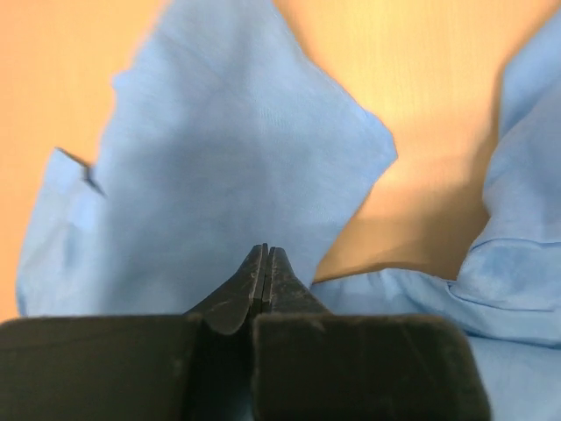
> Seen from the camera, which is farther off, the spot at x=347, y=132 or the spot at x=238, y=401? Tell me briefly.
The spot at x=347, y=132 is farther.
> Seen from the camera, which is farther off, the spot at x=394, y=239 or the spot at x=26, y=226? Tell me briefly.
The spot at x=26, y=226 is farther.
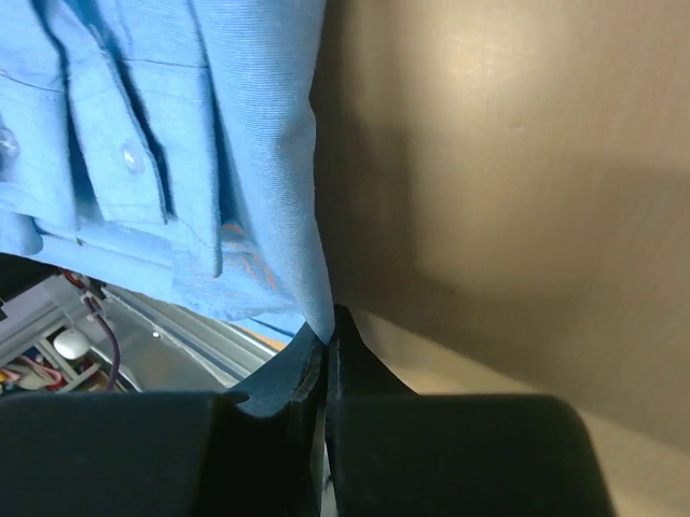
> Seen from the camera, which is farther off, the spot at x=410, y=271 or the spot at x=286, y=397? Tell me briefly.
The spot at x=410, y=271 is farther.
> Seen from the camera, which is farther off, the spot at x=630, y=177 or the spot at x=404, y=266? Tell me briefly.
The spot at x=404, y=266 is farther.
